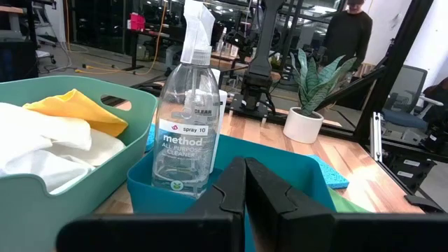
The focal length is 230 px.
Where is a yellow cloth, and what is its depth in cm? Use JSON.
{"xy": [71, 105], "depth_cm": 30.2}
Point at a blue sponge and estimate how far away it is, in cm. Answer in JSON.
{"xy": [337, 181], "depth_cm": 44.6}
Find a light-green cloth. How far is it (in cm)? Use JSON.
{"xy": [344, 206], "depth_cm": 39.1}
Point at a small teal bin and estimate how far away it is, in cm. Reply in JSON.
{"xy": [296, 167], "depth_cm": 40.0}
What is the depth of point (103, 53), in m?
4.958
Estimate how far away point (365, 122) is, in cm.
70.5
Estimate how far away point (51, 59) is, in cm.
384.5
